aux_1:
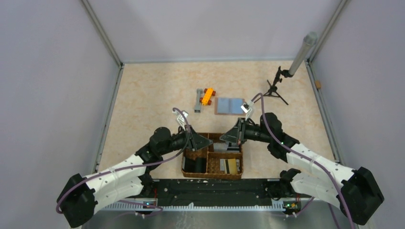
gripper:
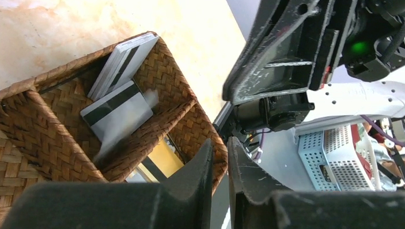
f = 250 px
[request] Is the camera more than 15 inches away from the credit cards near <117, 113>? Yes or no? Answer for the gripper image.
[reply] no
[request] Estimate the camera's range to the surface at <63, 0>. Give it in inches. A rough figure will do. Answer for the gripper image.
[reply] I'd say 11 inches.
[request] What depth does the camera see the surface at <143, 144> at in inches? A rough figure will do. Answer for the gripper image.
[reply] The camera is 10 inches from the surface at <143, 144>.
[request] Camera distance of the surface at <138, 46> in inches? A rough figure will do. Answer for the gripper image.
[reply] Roughly 10 inches.
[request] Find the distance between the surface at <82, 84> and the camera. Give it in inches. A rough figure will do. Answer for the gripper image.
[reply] 11 inches.
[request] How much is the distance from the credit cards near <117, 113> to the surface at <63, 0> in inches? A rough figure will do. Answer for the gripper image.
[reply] They're about 6 inches apart.
